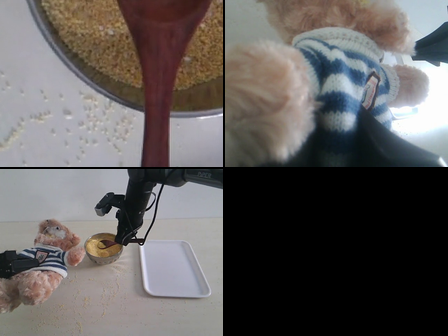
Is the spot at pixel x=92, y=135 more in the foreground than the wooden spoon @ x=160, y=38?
no
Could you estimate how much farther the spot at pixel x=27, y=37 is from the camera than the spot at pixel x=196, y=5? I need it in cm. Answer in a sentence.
I'd say 10.8 cm.
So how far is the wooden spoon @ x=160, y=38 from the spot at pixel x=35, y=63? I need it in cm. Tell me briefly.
~12.7 cm
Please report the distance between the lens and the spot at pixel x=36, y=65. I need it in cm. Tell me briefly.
Roughly 23.4 cm.
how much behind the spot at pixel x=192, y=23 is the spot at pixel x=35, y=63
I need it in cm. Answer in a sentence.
I'd say 11.0 cm.
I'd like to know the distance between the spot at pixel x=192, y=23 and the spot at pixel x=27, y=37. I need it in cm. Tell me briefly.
roughly 13.0 cm
